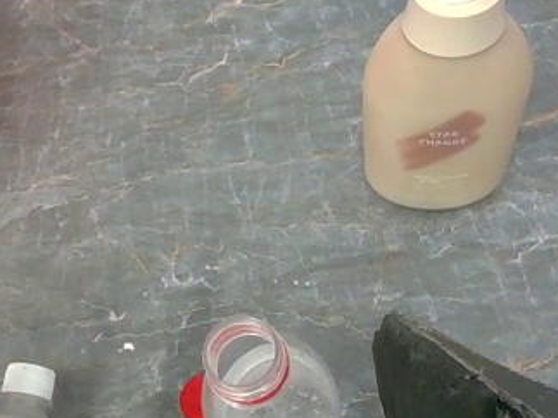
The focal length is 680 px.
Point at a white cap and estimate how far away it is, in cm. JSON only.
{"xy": [28, 379], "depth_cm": 40.6}
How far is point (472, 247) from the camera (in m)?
0.419
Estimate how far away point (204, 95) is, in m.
0.526
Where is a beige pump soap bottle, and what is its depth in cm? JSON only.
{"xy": [451, 64], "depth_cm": 32.4}
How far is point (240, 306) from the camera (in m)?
0.440
